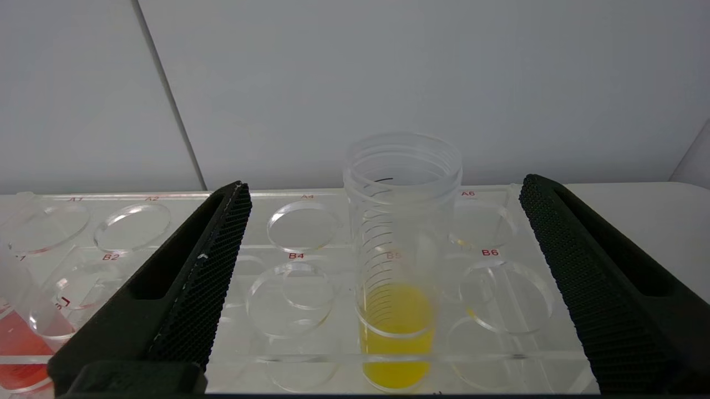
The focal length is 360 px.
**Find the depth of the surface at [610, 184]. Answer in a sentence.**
Judging by eye, the surface at [610, 184] is 28.6 cm from the camera.

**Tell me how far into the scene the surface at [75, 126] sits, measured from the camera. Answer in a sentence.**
The camera is separated from the surface at [75, 126] by 26.7 cm.

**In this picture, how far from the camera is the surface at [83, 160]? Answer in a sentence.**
The distance between the lens and the surface at [83, 160] is 28.5 cm.

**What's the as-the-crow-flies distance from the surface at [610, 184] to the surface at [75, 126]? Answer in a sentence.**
The vector from the surface at [610, 184] to the surface at [75, 126] has a length of 41.5 cm.

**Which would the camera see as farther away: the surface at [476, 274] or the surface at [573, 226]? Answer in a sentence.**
For the surface at [476, 274] versus the surface at [573, 226], the deeper object is the surface at [476, 274].

